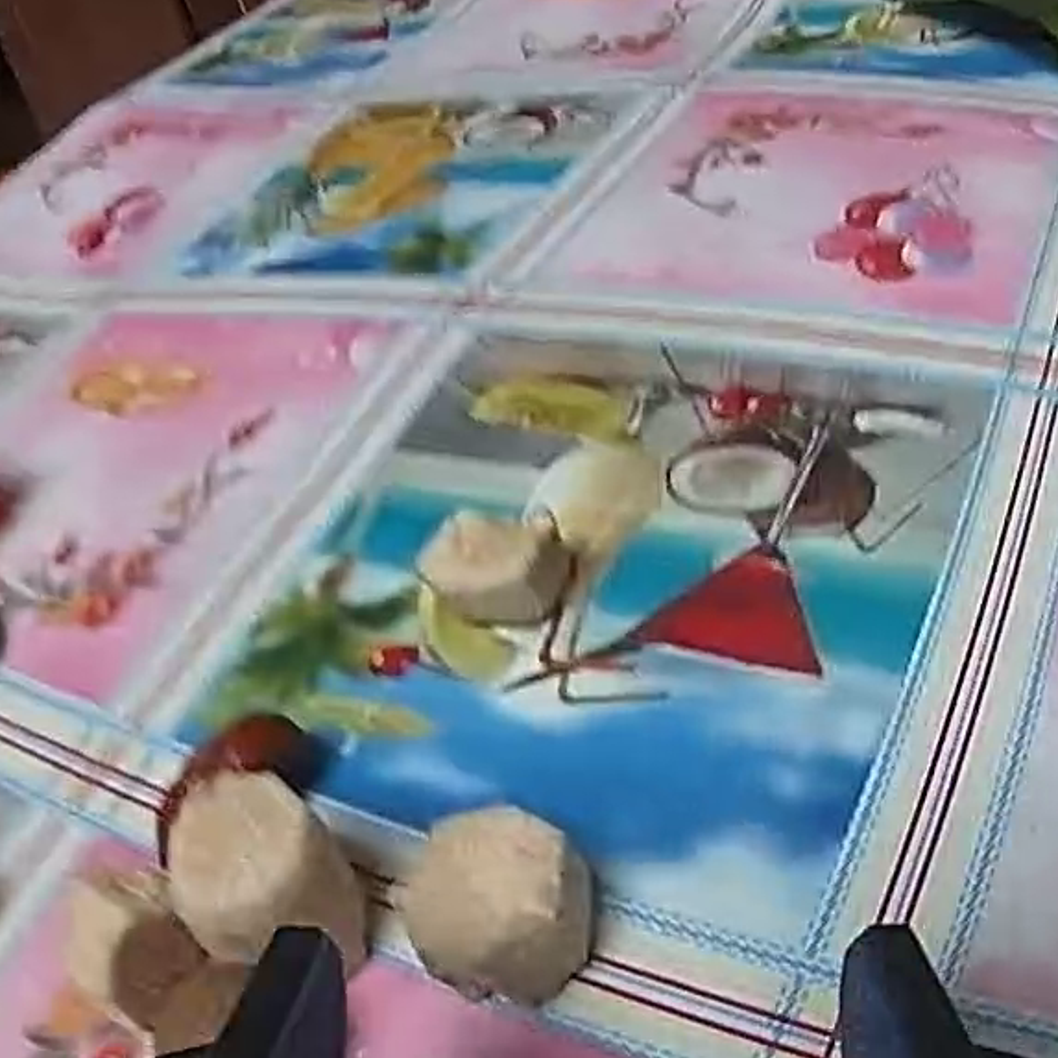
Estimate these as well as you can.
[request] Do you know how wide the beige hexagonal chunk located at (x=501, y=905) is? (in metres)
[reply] 0.026
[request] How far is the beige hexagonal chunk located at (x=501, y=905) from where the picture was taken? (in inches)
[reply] 5.8
